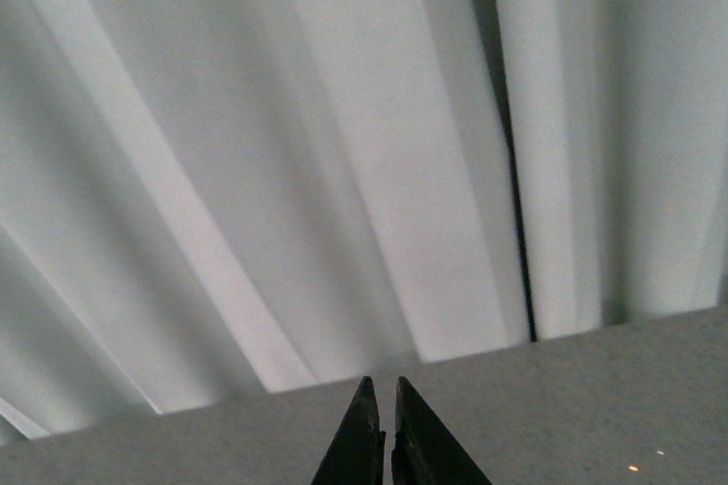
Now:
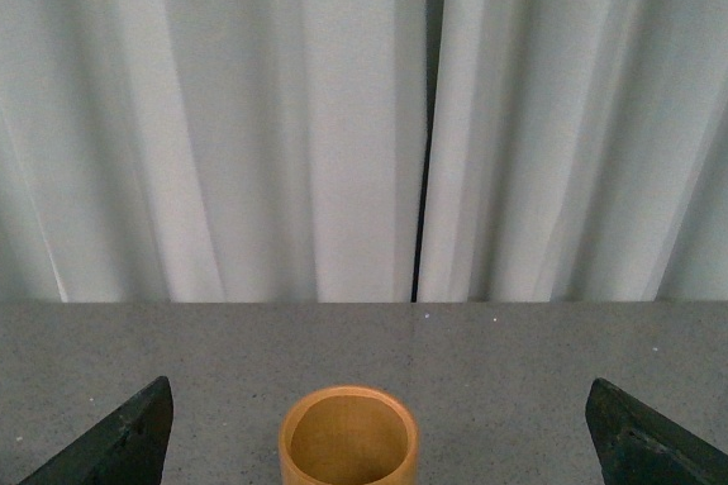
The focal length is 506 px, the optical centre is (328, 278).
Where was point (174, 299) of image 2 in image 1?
[263, 389]
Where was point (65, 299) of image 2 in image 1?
[158, 411]
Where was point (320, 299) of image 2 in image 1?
[422, 358]
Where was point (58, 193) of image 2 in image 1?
[115, 323]
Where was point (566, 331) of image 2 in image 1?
out of view
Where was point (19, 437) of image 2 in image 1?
out of view
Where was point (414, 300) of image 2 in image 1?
[534, 340]
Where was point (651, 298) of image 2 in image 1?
out of view
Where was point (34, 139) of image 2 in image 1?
[73, 282]
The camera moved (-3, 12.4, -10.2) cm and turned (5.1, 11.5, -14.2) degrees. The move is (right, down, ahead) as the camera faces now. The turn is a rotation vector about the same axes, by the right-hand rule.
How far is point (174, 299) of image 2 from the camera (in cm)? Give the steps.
In image 1: (263, 389)
Lens distortion: small
Corrected for the turn = (263, 389) rotated by (-5.1, -11.5, 14.2) degrees = (120, 410)
Parallax in y = 410 − 299 = 111 px
Pixels from centre = 410 − 278 = 132 px
Depth = (focal length × move down − pixels from centre × move ahead) ÷ parallax = (506 × 12.4 − 132 × (-10.2)) ÷ 111 = (6274.4 − (-1346.4)) ÷ 111 = 7620.8 ÷ 111 = 68.7 cm
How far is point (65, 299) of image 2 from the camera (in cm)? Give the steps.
In image 1: (158, 411)
Lens distortion: small
Corrected for the turn = (158, 411) rotated by (-5.1, -11.5, 14.2) degrees = (-9, 411)
Parallax in y = 411 − 299 = 112 px
Pixels from centre = 411 − 278 = 133 px
Depth = (focal length × move down − pixels from centre × move ahead) ÷ parallax = (506 × 12.4 − 133 × (-10.2)) ÷ 112 = (6274.4 − (-1356.6)) ÷ 112 = 7631 ÷ 112 = 68.1 cm
